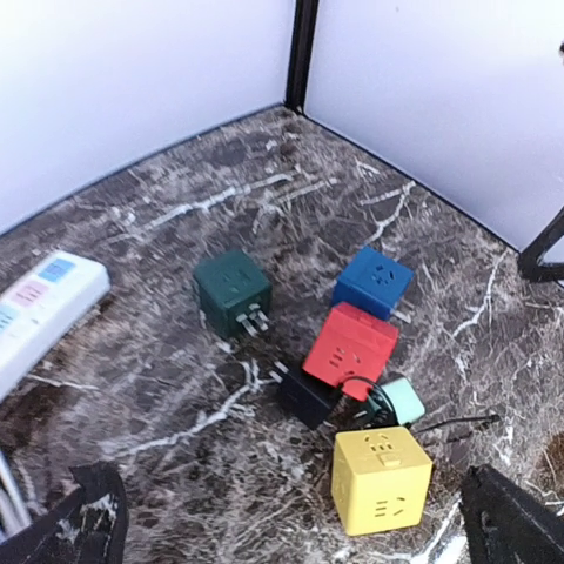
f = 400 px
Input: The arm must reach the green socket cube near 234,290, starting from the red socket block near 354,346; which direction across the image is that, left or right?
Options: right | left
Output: left
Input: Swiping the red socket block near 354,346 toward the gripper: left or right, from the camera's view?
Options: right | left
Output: left
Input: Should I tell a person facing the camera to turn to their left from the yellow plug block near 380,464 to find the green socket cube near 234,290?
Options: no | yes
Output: no
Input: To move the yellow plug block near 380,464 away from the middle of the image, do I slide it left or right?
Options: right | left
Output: right
